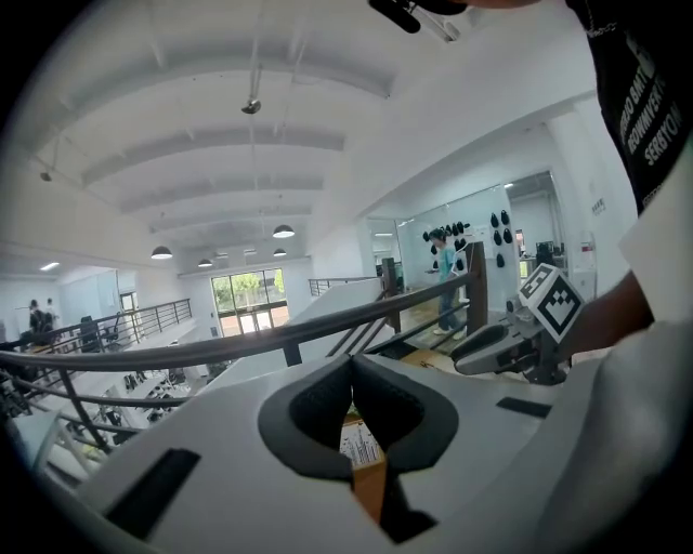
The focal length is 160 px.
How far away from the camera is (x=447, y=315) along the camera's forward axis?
3.356ft

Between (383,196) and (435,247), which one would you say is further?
(435,247)

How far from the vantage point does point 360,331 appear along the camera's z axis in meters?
2.342

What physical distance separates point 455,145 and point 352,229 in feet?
8.596

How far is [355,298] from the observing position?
239.1 centimetres

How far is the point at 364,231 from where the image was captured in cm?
355.7

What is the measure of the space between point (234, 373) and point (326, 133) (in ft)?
13.614

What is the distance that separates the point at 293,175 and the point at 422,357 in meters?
4.471

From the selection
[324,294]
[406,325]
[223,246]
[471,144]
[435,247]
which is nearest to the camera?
[471,144]

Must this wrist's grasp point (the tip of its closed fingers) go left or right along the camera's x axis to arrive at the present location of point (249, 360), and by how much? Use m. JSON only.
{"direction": "left", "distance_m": 1.265}

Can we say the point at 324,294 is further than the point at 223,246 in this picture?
No

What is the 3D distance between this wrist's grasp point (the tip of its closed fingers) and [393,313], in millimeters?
717

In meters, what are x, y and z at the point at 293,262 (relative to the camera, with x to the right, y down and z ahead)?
(-2.126, -0.549, 6.180)

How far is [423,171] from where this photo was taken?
5.236 feet

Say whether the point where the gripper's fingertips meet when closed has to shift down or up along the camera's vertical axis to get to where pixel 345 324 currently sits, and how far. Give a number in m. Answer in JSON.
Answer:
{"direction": "down", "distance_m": 0.147}

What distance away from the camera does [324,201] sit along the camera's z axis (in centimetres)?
420.5

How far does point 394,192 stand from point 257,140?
2539 mm

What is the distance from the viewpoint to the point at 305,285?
20.880 feet

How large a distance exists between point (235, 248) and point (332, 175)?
4326 mm

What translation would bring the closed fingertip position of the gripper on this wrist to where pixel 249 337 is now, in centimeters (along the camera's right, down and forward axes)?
(-36.3, 16.5, 40.6)

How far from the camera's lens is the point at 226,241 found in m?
5.134

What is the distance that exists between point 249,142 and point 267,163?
0.835 m

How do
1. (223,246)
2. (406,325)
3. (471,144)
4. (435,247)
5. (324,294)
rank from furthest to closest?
(223,246) → (435,247) → (406,325) → (324,294) → (471,144)

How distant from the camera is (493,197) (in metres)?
2.256

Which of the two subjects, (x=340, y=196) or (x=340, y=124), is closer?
(x=340, y=124)

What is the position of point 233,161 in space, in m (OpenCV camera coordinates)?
(-2.336, -2.334, 2.511)

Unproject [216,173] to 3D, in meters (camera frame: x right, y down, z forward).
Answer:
(-2.889, -2.248, 2.639)
